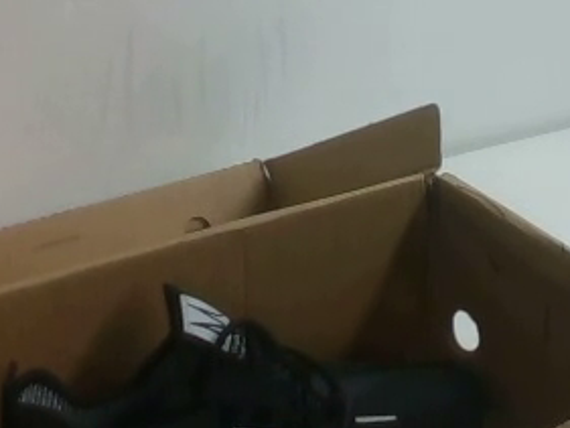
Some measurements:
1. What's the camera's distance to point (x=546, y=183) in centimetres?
98.0 cm
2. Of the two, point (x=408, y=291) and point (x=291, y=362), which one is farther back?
Point (x=408, y=291)
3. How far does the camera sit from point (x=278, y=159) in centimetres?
86.8 cm
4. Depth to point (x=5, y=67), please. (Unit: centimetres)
80.3 cm
